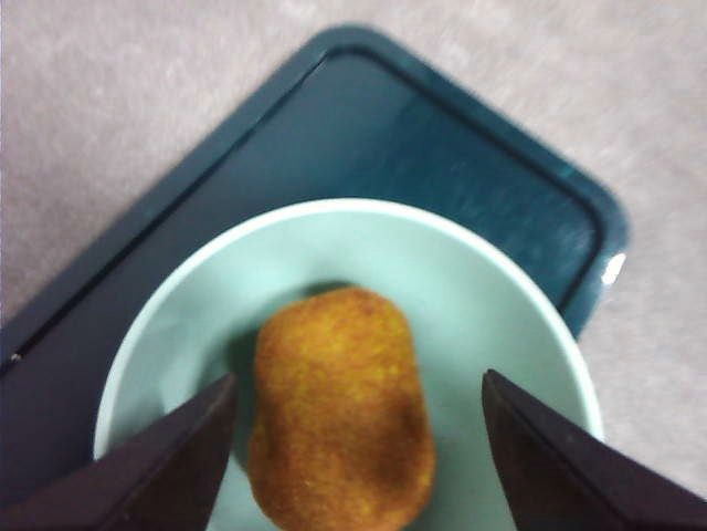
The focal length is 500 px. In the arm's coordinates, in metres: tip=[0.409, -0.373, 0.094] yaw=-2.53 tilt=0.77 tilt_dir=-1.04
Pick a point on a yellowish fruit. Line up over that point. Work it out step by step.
Yellowish fruit: at (340, 407)
Where the gripper would land: (361, 396)
Gap right in the picture ≈ -0.006 m
Gap up in the picture ≈ -0.003 m
Picture right, in the arm's axes = (cos(yaw), sin(yaw)) = (cos(-2.53), sin(-2.53)) = (-0.819, -0.574)
Picture up, in the arm's axes = (-sin(yaw), cos(yaw)) = (0.574, -0.819)
Move = gap right × picture right + gap up × picture up = -0.006 × (-0.819, -0.574) + (-0.003) × (0.574, -0.819) = (0.003, 0.006) m
Target = tip + move = (0.409, -0.373) + (0.003, 0.006) = (0.412, -0.367) m
Length of the move = √(0.003² + 0.006²) = 0.007 m
Lined up already (within 0.02 m)? 0.007 < 0.02, so yes
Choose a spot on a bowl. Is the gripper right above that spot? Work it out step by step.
Bowl: at (498, 288)
Where the gripper would land: (361, 396)
Gap right in the picture ≈ 0.040 m
Gap up in the picture ≈ 0.032 m
Picture right, in the arm's axes = (cos(yaw), sin(yaw)) = (cos(-2.53), sin(-2.53)) = (-0.819, -0.574)
Picture up, in the arm's axes = (-sin(yaw), cos(yaw)) = (0.574, -0.819)
Move = gap right × picture right + gap up × picture up = 0.040 × (-0.819, -0.574) + 0.032 × (0.574, -0.819) = (-0.014, -0.049) m
Target = tip + move = (0.409, -0.373) + (-0.014, -0.049) = (0.395, -0.422) m
Length of the move = √((-0.014)² + (-0.049)²) = 0.051 m
Lined up (within 0.02 m)? 0.051 ≥ 0.02, so no
